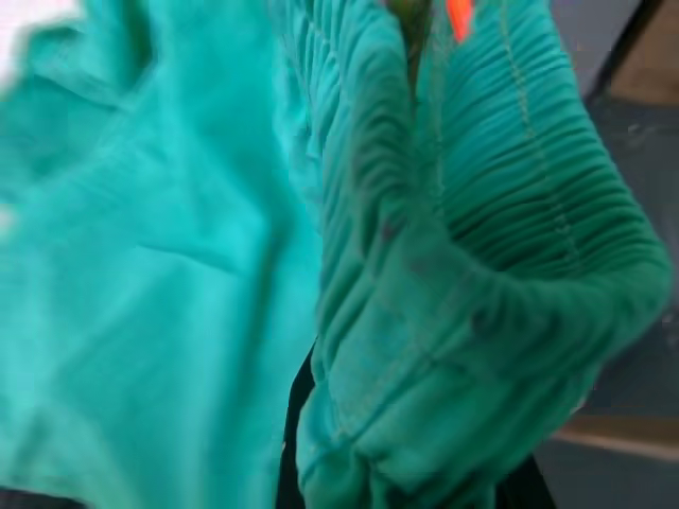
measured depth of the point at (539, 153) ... 8.0 cm
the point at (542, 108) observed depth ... 8.1 cm
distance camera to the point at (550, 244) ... 7.4 cm
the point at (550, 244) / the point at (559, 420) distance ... 2.9 cm
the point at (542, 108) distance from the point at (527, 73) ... 0.8 cm
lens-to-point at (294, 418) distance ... 6.3 cm
